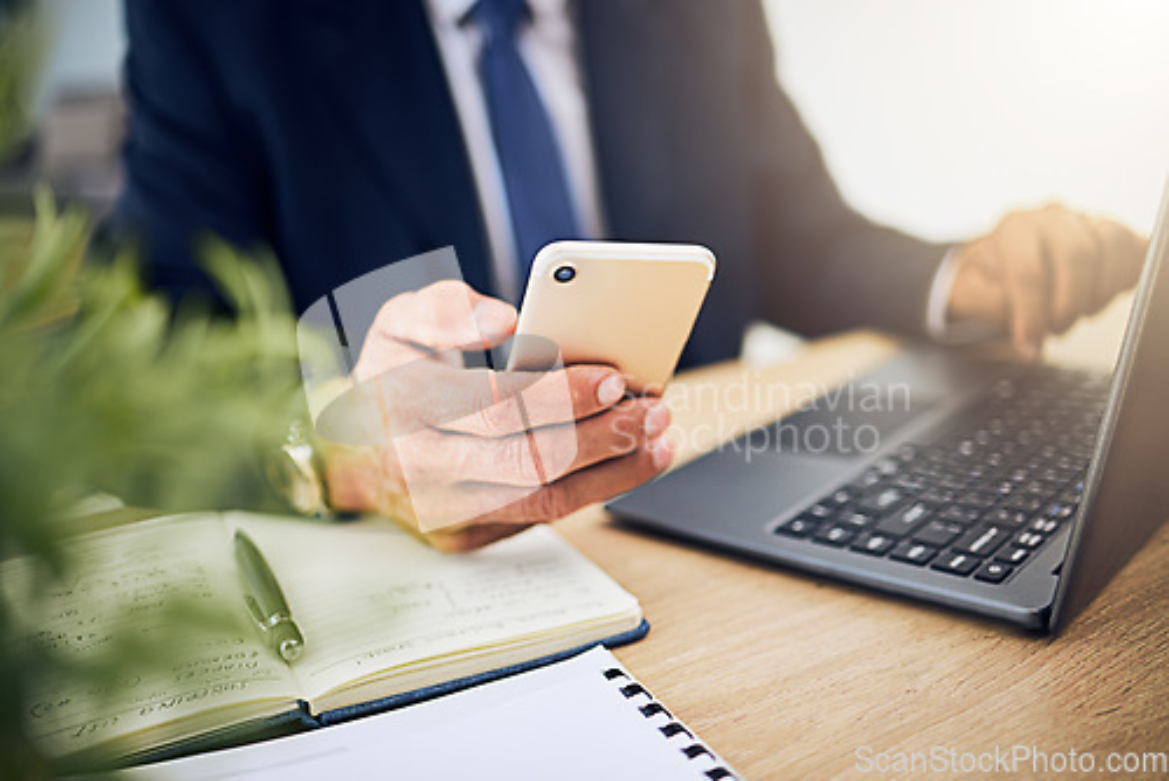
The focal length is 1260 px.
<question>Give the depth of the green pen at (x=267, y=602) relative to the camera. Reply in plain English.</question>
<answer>Somewhere near 53.7cm.</answer>
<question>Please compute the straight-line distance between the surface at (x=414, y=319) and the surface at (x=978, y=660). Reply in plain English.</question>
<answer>Somewhere around 28.5cm.</answer>
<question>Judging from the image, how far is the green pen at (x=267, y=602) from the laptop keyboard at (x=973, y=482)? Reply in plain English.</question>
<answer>Best guess: 33.6cm.</answer>
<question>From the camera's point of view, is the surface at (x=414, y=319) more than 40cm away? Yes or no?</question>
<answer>yes</answer>
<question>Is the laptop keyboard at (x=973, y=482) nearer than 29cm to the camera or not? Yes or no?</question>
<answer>no</answer>
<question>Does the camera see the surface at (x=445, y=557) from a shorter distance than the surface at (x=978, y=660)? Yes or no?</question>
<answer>no</answer>
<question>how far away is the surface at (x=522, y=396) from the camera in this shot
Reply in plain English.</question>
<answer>Its depth is about 54.0cm.</answer>
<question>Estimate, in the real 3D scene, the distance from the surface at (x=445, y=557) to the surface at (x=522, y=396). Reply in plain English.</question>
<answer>Around 10.9cm.</answer>
